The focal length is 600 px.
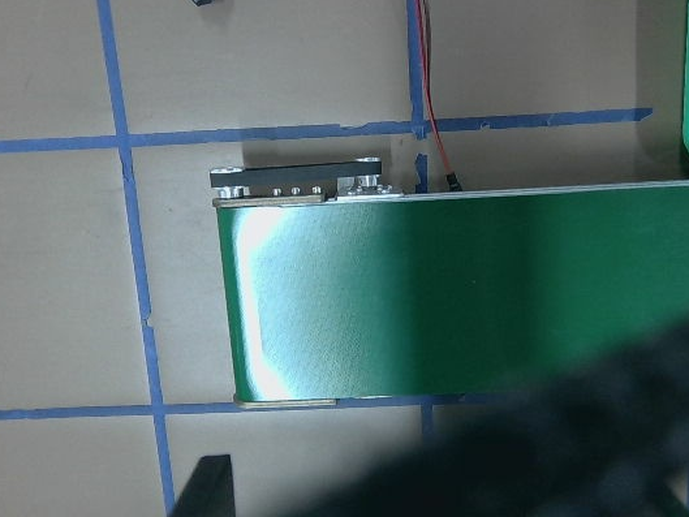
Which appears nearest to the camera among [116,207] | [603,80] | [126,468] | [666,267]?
[666,267]

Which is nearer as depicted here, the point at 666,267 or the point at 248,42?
the point at 666,267

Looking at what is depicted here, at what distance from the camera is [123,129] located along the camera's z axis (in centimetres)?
49.2

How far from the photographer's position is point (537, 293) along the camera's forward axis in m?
0.433

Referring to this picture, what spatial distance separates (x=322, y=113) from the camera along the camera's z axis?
0.482 m

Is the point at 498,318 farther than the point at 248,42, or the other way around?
the point at 248,42

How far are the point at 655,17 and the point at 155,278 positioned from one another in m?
0.452

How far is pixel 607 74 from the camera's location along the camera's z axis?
0.464m

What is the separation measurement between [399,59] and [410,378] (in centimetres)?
24.7

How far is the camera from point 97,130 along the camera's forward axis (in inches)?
19.43

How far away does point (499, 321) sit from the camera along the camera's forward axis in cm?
44.0

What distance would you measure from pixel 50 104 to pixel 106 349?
0.210 m

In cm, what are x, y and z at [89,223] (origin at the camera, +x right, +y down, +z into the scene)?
(-21.3, -2.9, 51.2)

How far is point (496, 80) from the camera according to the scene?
1.539 feet

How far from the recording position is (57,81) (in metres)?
0.486

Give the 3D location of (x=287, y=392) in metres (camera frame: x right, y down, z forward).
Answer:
(-0.043, 0.102, 0.462)

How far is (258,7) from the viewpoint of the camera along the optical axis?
18.32 inches

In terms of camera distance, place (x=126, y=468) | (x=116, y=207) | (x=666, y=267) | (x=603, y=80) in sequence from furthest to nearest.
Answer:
(x=126, y=468), (x=116, y=207), (x=603, y=80), (x=666, y=267)

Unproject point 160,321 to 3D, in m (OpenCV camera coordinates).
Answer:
(-0.158, 0.054, 0.528)

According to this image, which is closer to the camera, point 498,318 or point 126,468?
point 498,318

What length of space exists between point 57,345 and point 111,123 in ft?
0.661

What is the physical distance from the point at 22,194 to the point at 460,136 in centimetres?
36.4

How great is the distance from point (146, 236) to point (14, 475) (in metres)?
0.266
